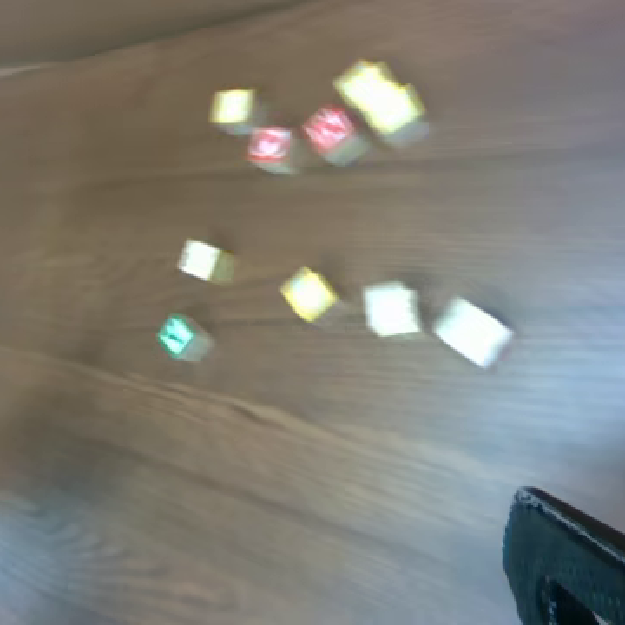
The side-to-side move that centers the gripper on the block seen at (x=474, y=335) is 15.6 cm to the right.
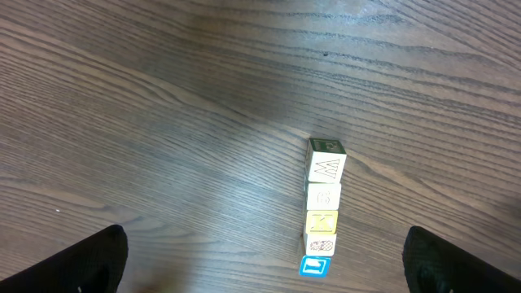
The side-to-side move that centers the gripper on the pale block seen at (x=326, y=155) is 5.7 cm to the right.
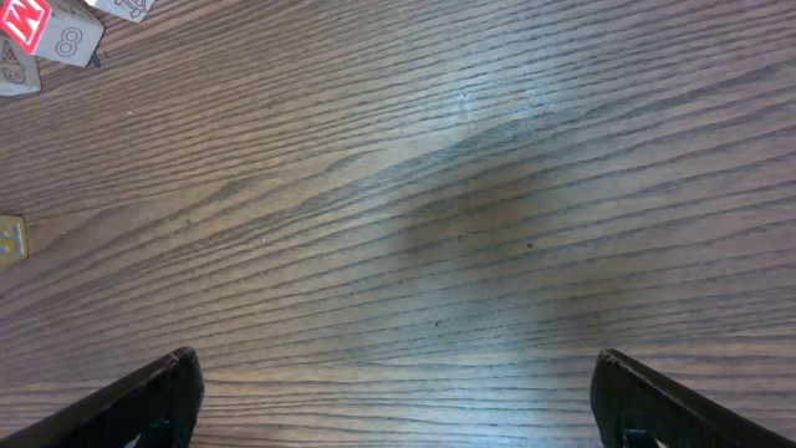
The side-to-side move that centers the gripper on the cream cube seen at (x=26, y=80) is 23.7 cm to the left.
